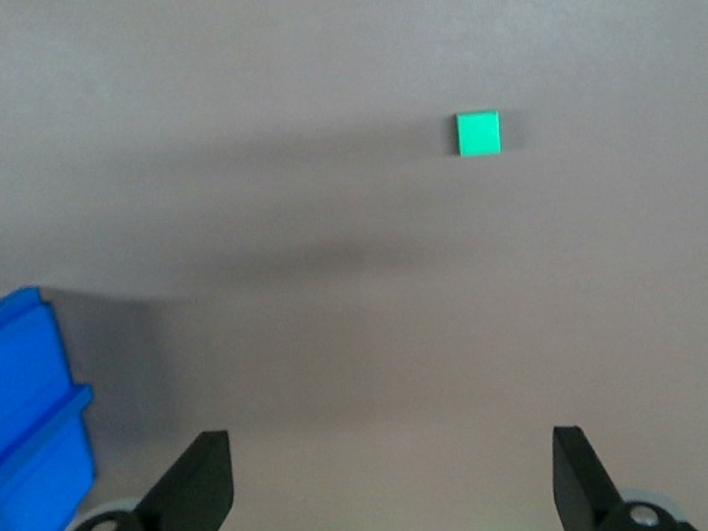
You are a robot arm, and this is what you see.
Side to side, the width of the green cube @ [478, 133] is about 4 cm.
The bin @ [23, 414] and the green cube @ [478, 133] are 50 cm apart.
